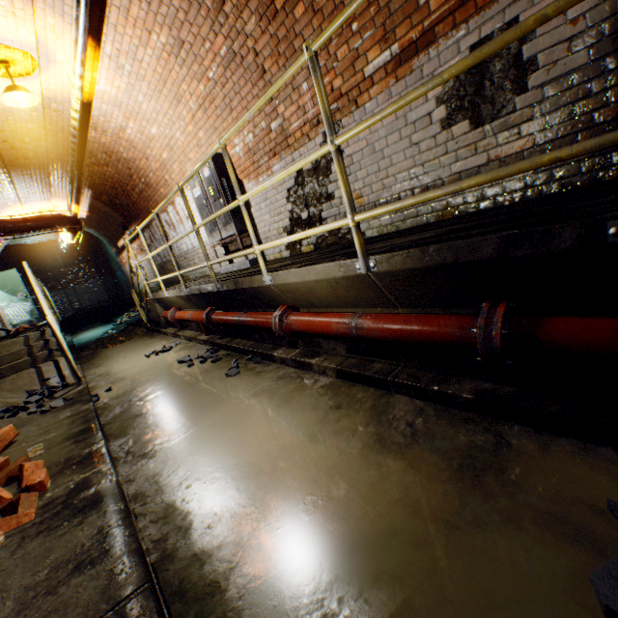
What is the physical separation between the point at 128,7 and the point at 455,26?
3.99 m

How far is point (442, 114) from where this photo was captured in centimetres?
258

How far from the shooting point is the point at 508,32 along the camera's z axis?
3.68 ft

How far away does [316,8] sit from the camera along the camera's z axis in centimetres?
298

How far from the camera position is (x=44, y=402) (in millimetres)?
4109

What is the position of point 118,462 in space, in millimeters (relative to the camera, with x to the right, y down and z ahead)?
(-1503, 1206, 2436)

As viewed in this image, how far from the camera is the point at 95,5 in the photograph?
12.7 ft

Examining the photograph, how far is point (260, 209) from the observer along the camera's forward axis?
5.07m

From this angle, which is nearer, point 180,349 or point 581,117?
point 581,117

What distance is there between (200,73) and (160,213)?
191 inches

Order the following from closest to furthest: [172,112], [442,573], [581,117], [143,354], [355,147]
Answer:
[442,573]
[581,117]
[355,147]
[172,112]
[143,354]

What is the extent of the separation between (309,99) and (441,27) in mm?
1541

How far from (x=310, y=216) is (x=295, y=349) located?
77.5 inches

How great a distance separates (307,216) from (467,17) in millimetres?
2471

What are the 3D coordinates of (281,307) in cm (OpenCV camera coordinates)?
(-28, -1, 318)

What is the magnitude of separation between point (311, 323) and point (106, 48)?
5166mm

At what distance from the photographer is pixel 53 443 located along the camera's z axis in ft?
9.11

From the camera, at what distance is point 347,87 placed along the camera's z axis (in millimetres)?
3146

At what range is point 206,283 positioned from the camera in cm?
455

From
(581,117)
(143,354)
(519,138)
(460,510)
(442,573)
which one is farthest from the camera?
(143,354)

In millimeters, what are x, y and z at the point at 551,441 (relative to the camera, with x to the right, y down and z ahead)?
(1147, 627, 1460)

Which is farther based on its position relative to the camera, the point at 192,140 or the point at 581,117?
the point at 192,140

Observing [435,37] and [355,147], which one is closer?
[435,37]
